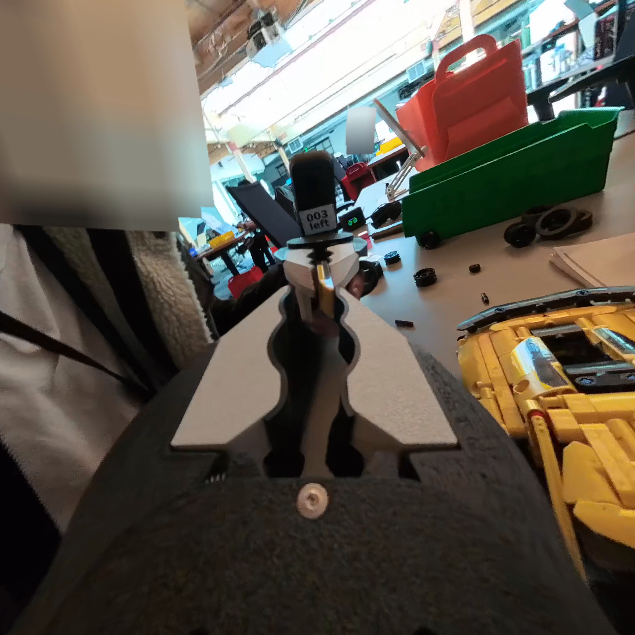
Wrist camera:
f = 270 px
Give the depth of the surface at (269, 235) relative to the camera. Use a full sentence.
The surface at (269, 235) appears at a camera distance of 110.1 cm.
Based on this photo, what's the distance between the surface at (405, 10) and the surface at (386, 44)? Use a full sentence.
The vector from the surface at (405, 10) to the surface at (386, 44) has a length of 46.1 cm.
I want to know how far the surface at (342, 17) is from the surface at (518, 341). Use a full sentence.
The actual distance between the surface at (342, 17) and the surface at (518, 341) is close to 638.7 cm.
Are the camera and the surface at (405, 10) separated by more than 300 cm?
yes
